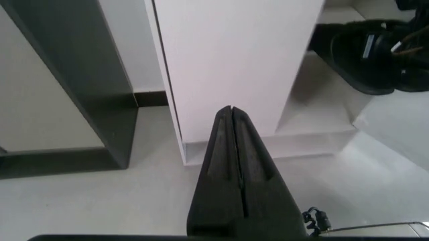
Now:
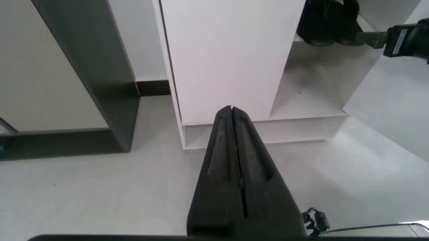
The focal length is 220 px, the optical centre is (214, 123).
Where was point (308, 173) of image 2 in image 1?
[316, 191]
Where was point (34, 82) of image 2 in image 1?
[21, 100]
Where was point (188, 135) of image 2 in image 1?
[188, 152]
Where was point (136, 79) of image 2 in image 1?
[134, 90]
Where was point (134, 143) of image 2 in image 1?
[132, 159]
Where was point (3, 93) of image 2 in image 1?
out of view
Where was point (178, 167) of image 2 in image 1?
[178, 184]
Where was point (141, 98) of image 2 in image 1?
[140, 109]
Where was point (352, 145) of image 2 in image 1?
[361, 159]
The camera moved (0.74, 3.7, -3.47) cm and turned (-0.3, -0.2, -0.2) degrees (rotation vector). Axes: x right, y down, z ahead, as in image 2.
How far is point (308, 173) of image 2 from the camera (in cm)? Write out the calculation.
In image 1: (316, 191)
Lens distortion: small
Without the rotation = (316, 191) rotated by (0.3, 0.2, 0.2) degrees = (317, 190)
Shift in y = 190 - 173 = 17 px
Pixels from centre = 190 - 123 = 67 px
Depth = (focal length * move down - pixels from centre * move ahead) / shift = (220 * 3.7 - 67 * (-3.47)) / 17 = (814 - (-232.49)) / 17 = 1046.49 / 17 = 61.6 cm
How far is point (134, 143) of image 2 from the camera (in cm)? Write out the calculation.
In image 1: (132, 159)
Lens distortion: small
Without the rotation = (132, 159) rotated by (0.3, 0.2, 0.2) degrees = (133, 157)
Shift in y = 157 - 143 = 14 px
Pixels from centre = 157 - 123 = 34 px
Depth = (focal length * move down - pixels from centre * move ahead) / shift = (220 * 3.7 - 34 * (-3.47)) / 14 = (814 - (-117.98)) / 14 = 931.98 / 14 = 66.6 cm
